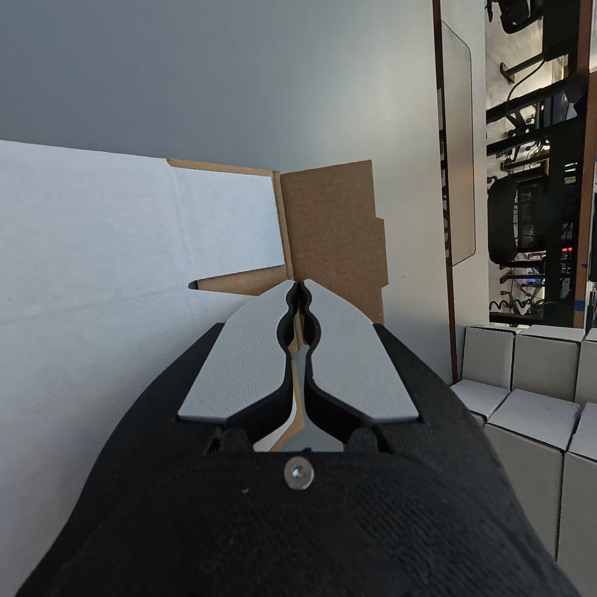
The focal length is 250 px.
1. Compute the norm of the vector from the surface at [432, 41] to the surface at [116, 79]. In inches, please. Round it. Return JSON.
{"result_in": 12}
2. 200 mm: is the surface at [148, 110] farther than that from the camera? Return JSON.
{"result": false}
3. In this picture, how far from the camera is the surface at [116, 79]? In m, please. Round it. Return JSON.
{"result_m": 0.09}
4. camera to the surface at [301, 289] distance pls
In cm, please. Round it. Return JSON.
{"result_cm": 12}
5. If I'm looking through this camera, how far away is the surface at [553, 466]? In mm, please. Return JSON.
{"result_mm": 201}
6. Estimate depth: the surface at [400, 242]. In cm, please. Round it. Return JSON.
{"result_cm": 23}
